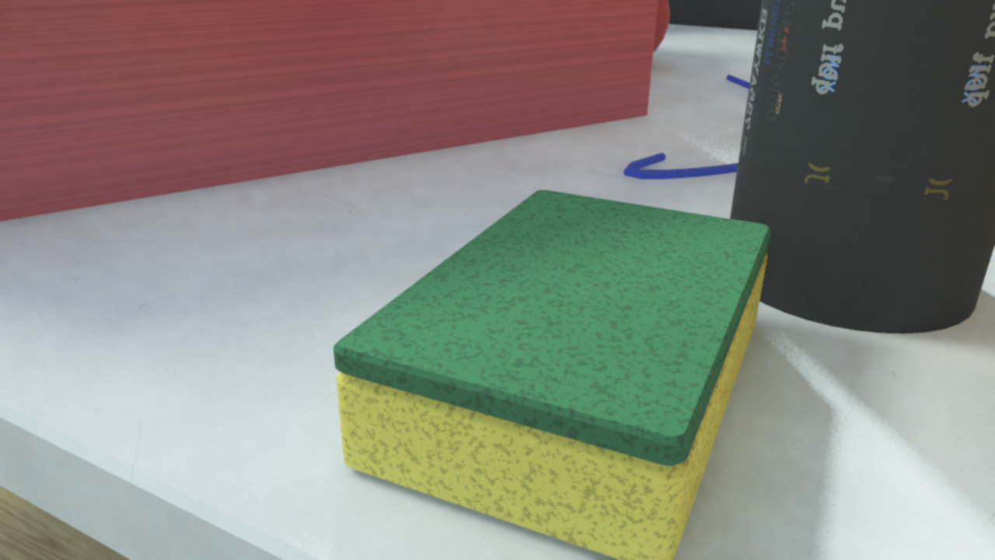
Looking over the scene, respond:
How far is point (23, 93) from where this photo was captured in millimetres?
275

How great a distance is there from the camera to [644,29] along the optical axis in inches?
16.68

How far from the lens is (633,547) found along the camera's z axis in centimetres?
13.4

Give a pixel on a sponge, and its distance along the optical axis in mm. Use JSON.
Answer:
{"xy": [561, 369], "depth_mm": 141}

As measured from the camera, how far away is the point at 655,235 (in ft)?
0.661

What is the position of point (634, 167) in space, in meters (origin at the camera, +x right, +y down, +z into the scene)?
(0.062, -0.051, 0.349)

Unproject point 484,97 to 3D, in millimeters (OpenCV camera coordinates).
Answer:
(-6, -91, 383)

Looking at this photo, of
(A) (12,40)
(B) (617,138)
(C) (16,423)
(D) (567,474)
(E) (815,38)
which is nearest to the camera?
(D) (567,474)

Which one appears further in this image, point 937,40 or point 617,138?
point 617,138

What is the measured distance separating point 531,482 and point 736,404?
69mm

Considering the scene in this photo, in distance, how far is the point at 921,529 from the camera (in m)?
0.147

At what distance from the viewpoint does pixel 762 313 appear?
22.8cm

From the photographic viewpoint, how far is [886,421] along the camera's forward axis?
179mm

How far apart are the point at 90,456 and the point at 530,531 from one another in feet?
0.318

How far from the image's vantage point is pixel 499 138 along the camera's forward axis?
39.7 centimetres

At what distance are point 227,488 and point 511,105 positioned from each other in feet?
0.915

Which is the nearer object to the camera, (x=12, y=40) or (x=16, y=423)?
(x=16, y=423)

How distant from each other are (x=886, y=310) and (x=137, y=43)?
0.273 meters
